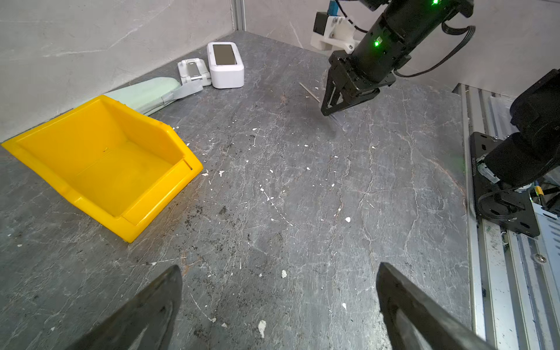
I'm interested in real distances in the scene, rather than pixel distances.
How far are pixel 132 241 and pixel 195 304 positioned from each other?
0.337ft

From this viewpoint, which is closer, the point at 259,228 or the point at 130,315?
the point at 130,315

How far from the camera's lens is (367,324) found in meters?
0.208

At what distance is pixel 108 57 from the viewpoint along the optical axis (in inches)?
17.78

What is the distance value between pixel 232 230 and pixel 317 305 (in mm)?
131

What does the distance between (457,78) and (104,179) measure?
0.813 m

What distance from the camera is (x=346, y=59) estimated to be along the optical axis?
278 millimetres

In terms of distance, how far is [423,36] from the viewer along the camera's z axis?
0.730 feet

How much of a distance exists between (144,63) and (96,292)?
1.718ft

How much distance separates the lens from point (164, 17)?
53.5cm

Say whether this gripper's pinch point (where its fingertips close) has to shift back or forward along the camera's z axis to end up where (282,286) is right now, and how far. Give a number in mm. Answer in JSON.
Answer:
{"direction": "forward", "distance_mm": 131}

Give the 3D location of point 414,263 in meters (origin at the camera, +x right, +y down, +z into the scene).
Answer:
(0.170, 0.111, 0.247)

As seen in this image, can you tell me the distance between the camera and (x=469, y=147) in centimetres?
38.4

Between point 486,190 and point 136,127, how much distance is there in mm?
554

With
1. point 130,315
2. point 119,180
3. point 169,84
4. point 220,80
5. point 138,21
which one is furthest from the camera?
point 138,21

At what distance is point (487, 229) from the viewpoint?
0.279 metres

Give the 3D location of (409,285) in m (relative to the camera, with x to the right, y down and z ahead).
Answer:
(0.051, 0.042, 0.076)

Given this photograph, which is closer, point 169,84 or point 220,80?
point 169,84

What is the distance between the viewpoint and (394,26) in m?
0.221

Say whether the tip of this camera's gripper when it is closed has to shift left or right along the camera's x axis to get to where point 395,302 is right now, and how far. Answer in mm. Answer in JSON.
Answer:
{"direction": "right", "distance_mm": 49}

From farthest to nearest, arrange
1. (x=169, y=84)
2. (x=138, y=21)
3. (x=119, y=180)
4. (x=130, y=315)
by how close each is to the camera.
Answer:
(x=138, y=21) > (x=169, y=84) > (x=119, y=180) > (x=130, y=315)

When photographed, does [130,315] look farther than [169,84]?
No

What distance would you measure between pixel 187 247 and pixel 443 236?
1.128 feet

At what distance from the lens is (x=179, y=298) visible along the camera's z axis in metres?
0.095

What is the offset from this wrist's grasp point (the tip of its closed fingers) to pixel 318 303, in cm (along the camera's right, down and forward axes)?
(4.4, 8.8, 12.2)

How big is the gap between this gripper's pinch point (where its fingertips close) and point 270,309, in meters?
0.149

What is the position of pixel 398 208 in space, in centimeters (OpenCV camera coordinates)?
(17.9, 5.5, 29.3)
